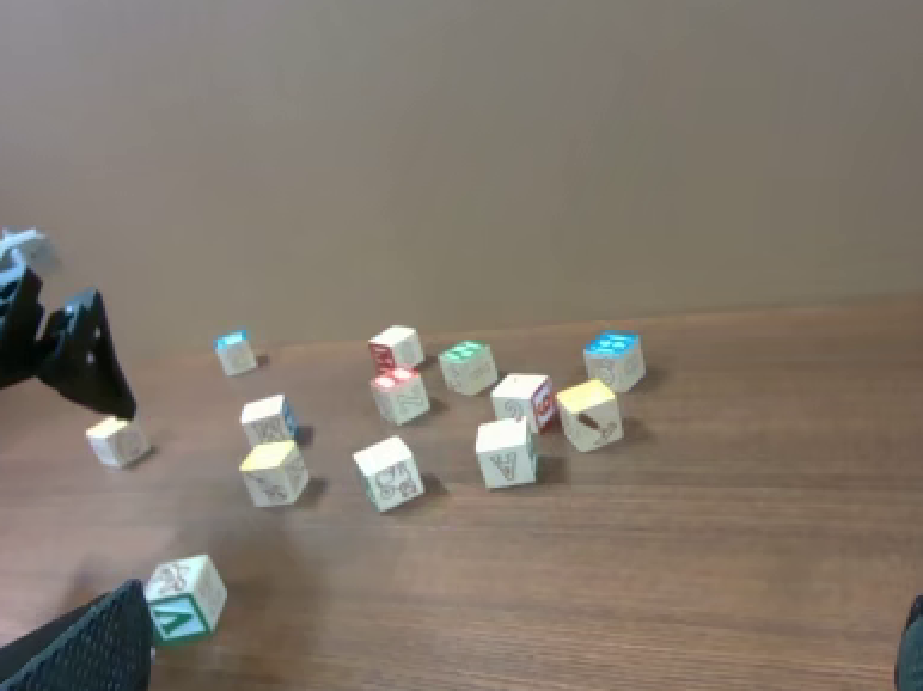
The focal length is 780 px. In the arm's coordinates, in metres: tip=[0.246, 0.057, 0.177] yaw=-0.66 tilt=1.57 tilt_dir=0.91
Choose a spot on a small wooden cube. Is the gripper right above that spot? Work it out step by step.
Small wooden cube: at (589, 400)
Spot straight below the gripper: below the picture
Offset right in the picture ≈ 0.003 m
Offset up in the picture ≈ 0.342 m
Picture right, in the arm's axes = (cos(yaw), sin(yaw)) = (cos(-0.66), sin(-0.66)) = (0.790, -0.613)
Picture up, in the arm's axes = (-sin(yaw), cos(yaw)) = (0.613, 0.790)
Move = offset right × picture right + offset up × picture up = 0.003 × (0.790, -0.613) + 0.342 × (0.613, 0.790) = (0.212, 0.268) m
Goal = tip + move = (0.246, 0.057) + (0.212, 0.268) = (0.458, 0.325) m
Distance to move = √(0.212² + 0.268²) = 0.342 m
Lined up (within 0.02 m)? 0.342 ≥ 0.02, so no
